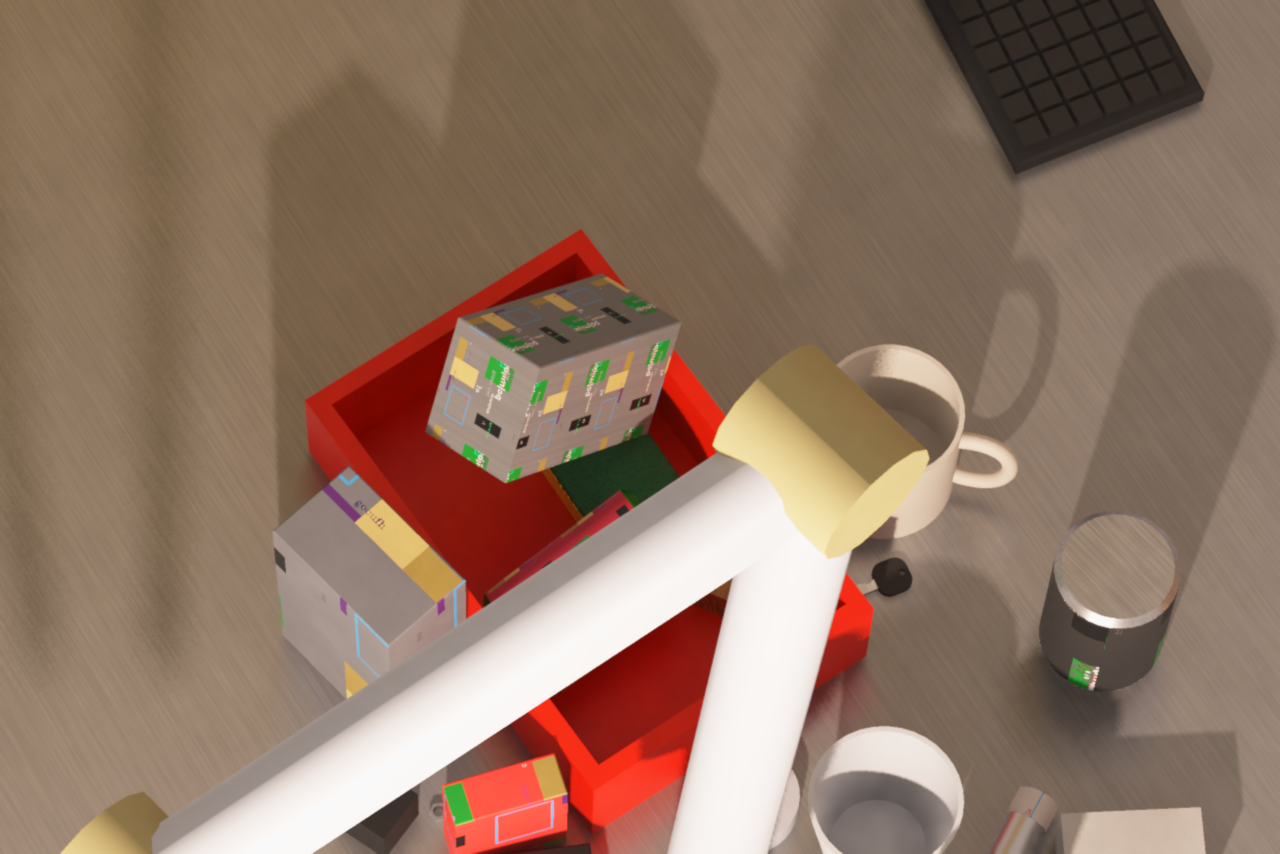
The estimated depth of the spot at (676, 635) from the camera is 3.33 metres.
From where the picture was taken, the key @ (888, 578) is about 3.34 metres away.
The camera sees the can @ (1109, 601) at a depth of 3.23 metres.
Looking at the spot at (727, 606) and the box @ (507, 809), what sits nearer the lens is the spot at (727, 606).
Relative to the spot at (834, 597), the spot at (1272, 455) is further back by 0.74 metres.
Measured from the camera, the spot at (954, 87) is 3.48 metres away.
The camera sees the spot at (1133, 839) at a depth of 3.24 metres.
